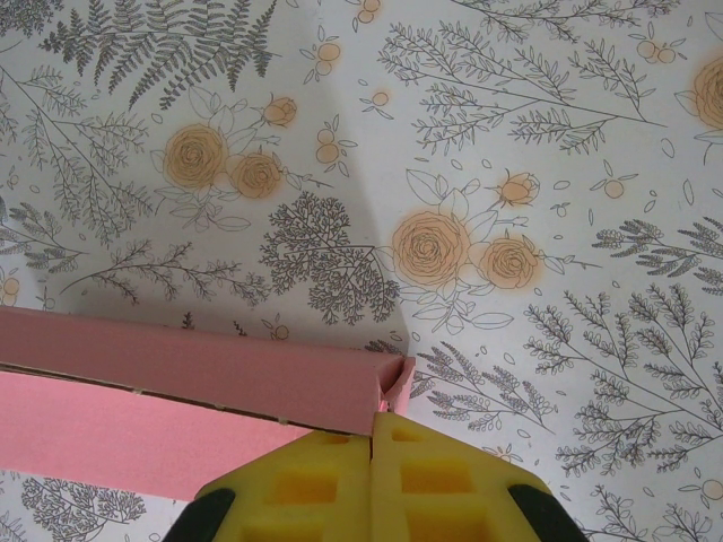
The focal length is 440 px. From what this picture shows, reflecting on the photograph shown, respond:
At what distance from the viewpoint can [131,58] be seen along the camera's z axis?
0.896ft

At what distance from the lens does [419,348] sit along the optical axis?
0.229m

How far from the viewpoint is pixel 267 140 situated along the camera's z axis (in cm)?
25.4

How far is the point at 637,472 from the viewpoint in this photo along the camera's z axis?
208mm

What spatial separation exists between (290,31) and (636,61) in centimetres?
19.2

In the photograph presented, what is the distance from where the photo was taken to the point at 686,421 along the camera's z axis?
207mm

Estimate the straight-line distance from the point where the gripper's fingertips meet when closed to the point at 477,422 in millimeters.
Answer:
145

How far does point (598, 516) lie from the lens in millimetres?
208

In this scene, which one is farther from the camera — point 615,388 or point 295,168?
point 295,168

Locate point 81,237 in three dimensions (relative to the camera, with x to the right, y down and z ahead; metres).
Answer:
(-0.171, -0.020, 0.264)

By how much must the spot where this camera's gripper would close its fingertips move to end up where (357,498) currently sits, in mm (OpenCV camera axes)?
(-2, -3, -31)

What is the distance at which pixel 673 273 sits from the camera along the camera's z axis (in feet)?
0.706

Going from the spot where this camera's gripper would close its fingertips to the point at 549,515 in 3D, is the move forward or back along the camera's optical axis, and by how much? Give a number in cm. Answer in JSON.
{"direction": "back", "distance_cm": 3.7}

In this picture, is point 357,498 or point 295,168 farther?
point 295,168

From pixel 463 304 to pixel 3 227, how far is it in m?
0.284

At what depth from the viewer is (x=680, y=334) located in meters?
0.212

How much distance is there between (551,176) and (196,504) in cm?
22.3

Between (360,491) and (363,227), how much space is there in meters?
0.185

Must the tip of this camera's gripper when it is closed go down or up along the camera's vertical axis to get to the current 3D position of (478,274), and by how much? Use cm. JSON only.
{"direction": "up", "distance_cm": 3.3}

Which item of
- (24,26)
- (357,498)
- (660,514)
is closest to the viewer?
(357,498)

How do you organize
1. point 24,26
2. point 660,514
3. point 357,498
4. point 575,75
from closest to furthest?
point 357,498 < point 660,514 < point 575,75 < point 24,26

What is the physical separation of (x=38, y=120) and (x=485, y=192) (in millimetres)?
280

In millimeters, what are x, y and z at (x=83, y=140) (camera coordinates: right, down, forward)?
(-175, -81, 271)

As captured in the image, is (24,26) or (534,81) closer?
(534,81)

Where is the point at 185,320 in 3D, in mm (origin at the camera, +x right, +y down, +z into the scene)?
(-101, 28, 249)

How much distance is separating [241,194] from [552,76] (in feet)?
0.600

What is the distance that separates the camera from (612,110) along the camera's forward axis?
0.749 feet
